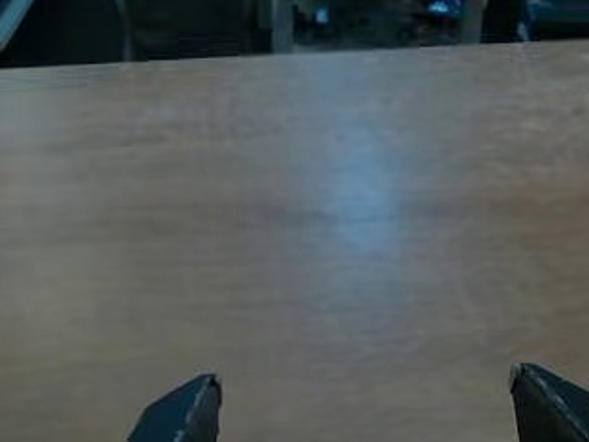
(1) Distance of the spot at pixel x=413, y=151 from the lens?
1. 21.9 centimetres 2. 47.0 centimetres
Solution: 2
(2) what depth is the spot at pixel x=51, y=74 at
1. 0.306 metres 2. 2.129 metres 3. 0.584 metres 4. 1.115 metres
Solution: 3
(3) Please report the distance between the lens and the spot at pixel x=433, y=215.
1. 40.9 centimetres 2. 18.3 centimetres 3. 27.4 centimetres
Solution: 1
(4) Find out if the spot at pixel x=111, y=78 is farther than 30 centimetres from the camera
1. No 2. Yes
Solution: 2
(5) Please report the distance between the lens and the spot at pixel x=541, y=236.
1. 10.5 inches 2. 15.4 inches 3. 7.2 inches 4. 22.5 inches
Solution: 2
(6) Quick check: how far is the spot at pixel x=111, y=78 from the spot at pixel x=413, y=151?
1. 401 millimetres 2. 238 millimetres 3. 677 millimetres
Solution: 2
